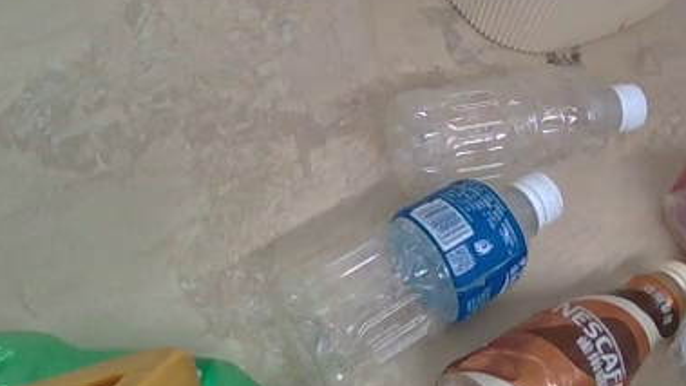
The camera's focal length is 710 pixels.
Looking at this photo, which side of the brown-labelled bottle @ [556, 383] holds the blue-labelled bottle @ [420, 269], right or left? Left.
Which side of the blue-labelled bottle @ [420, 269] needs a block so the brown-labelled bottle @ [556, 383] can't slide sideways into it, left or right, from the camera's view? Right.
